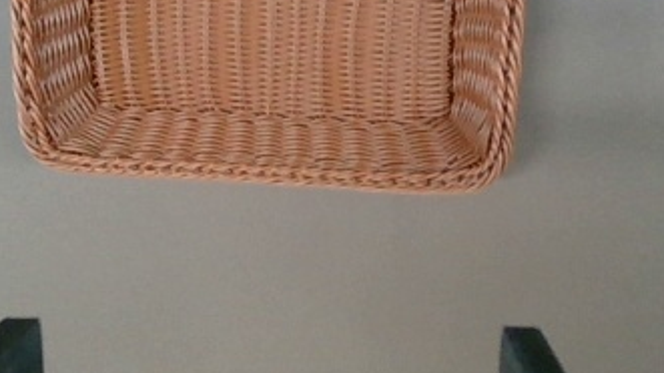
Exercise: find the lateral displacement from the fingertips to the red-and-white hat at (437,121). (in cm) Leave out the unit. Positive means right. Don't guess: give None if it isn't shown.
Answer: None
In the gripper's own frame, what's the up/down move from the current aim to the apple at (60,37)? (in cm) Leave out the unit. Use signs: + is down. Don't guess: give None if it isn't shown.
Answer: None
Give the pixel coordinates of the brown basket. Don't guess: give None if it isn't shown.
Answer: (53,5)
